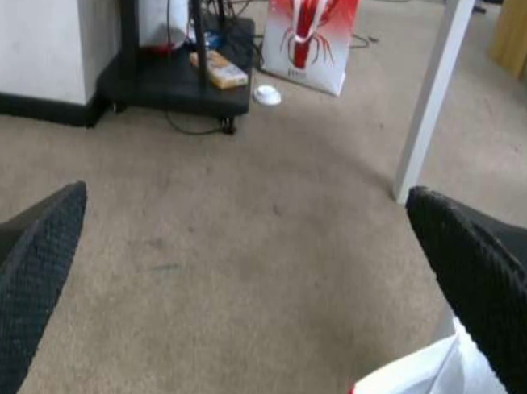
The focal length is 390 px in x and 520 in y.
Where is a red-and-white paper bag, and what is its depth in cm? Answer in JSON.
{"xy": [311, 23], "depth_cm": 127.2}
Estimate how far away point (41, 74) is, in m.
1.001
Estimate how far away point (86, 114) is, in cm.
102.8
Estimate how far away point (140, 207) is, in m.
0.829
